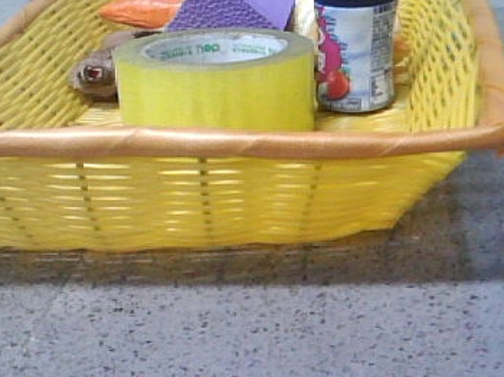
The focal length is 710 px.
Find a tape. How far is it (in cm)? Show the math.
Location: (234, 76)
Opposite edges: (117, 79), (313, 79)
Size in the image = 313 − 117 = 196 px
Actual size ≈ 10.4 cm
Distance = focal length × actual size / size in the image = 710 × 10.4 / 196 = 37.7 cm
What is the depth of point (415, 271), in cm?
28.6
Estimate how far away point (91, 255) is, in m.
0.32
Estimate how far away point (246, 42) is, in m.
0.42
